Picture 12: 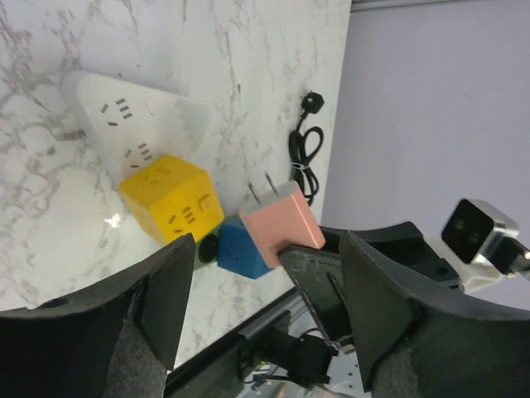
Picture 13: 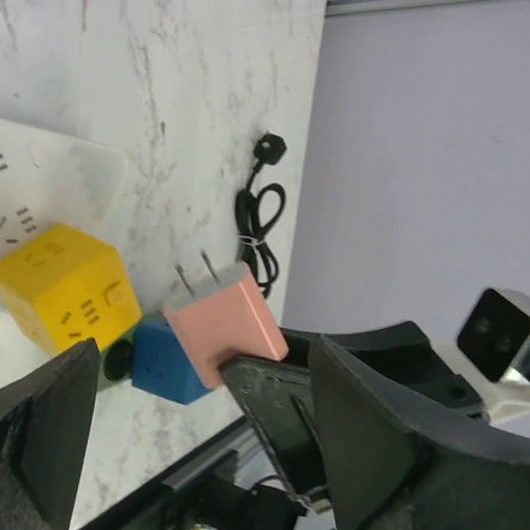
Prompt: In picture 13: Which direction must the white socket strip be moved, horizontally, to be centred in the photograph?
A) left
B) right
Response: B) right

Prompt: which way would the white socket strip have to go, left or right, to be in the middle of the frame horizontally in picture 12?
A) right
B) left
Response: A) right

